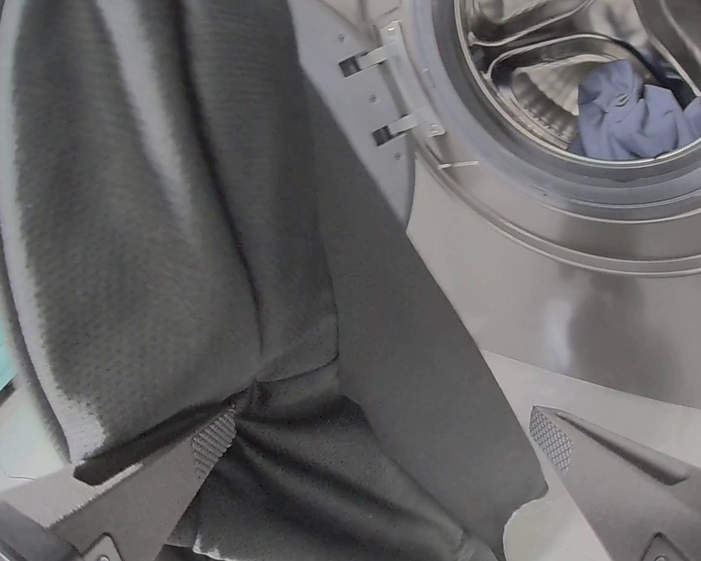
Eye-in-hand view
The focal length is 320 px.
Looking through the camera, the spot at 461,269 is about 43.2 cm away.
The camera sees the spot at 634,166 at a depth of 23.5 cm.
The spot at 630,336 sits 28.4 cm from the camera.
